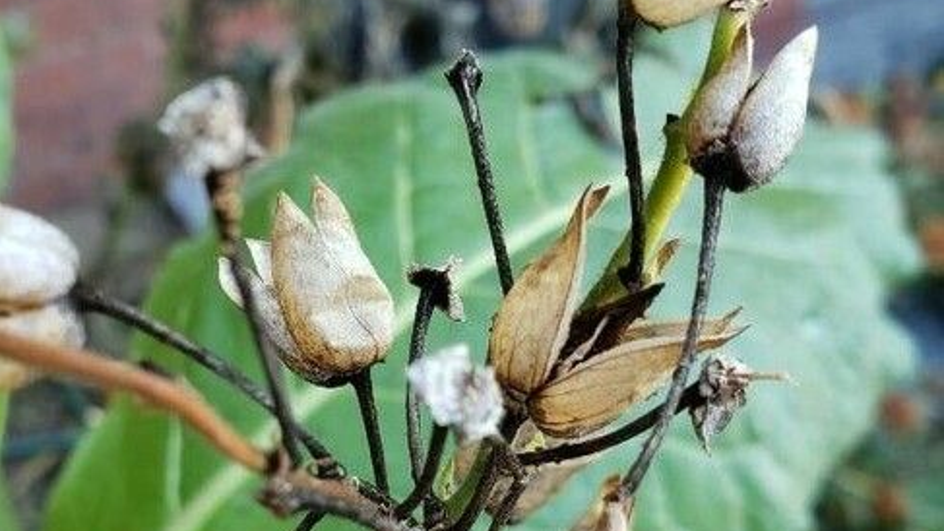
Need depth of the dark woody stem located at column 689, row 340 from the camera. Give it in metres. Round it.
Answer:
Looks like 0.19 m.
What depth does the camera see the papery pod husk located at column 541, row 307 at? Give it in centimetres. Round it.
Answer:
19 cm or so.
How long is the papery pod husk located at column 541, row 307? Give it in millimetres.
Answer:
Approximately 17 mm.
